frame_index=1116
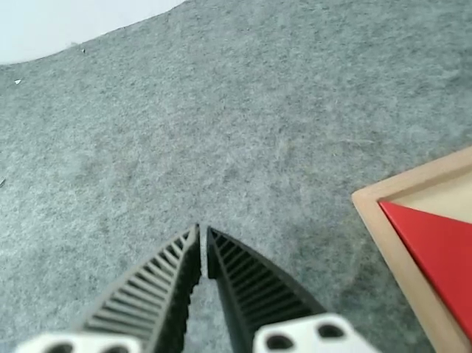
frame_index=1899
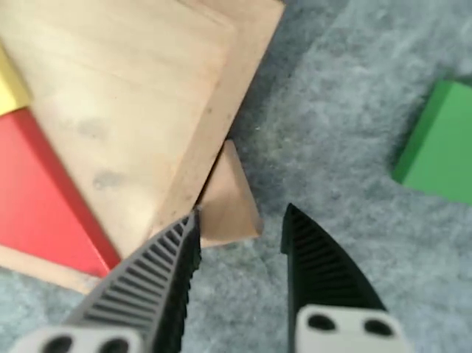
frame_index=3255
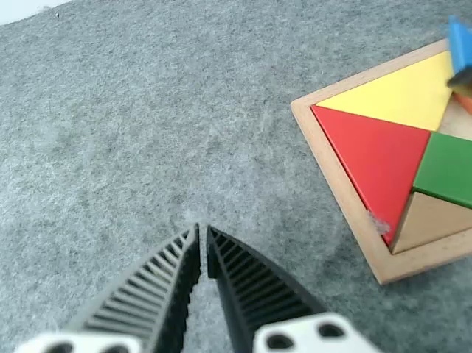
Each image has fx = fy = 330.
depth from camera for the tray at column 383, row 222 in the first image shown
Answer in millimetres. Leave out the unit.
173

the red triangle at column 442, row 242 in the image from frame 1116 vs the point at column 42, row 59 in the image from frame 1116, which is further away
point at column 42, row 59 in the image from frame 1116

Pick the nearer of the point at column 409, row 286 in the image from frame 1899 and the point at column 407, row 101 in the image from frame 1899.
point at column 407, row 101 in the image from frame 1899

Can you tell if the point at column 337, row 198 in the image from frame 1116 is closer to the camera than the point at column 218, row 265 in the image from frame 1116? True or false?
False

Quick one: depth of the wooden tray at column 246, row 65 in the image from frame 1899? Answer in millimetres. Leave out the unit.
99

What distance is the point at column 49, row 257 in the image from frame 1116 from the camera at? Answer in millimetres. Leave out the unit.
248

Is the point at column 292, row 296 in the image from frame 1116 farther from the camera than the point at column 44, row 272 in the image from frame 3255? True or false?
False

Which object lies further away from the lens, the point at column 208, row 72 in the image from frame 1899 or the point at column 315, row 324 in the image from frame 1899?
point at column 208, row 72 in the image from frame 1899

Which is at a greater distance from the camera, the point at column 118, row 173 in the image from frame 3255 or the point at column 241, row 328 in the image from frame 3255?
point at column 118, row 173 in the image from frame 3255

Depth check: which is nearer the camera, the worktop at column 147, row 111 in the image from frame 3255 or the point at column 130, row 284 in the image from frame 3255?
point at column 130, row 284 in the image from frame 3255

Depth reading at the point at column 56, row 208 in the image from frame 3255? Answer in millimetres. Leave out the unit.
244

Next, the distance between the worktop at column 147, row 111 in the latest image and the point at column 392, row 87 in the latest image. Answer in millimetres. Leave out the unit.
176

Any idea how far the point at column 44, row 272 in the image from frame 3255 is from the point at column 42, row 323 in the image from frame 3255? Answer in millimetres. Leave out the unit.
33

